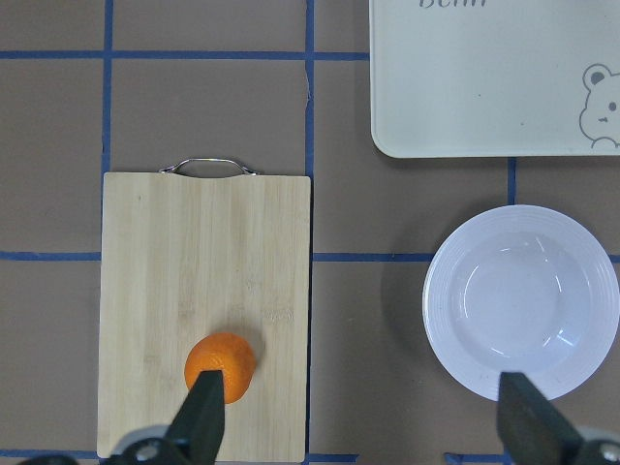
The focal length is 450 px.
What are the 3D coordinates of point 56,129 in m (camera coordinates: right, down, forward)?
(-0.304, -0.119, 0.526)

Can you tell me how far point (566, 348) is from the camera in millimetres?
511

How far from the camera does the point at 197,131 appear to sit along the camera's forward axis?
52.5 cm

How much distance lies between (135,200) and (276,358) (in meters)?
0.245

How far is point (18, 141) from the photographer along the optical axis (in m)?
0.527

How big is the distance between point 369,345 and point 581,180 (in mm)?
312

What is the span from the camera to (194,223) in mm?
521

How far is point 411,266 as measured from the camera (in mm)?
533

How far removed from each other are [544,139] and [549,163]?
28mm

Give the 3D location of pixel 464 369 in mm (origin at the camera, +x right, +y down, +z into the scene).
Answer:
(164, 155, 509)

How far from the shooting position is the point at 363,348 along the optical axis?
1.753 feet

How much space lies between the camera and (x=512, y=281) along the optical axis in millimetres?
521

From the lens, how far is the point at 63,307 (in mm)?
532

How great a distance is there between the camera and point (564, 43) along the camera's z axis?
512mm

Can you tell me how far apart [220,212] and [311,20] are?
0.798ft

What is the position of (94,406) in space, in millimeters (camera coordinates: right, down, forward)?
(-264, 207, 533)

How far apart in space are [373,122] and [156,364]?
0.375m

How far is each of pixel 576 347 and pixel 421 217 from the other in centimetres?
22.6
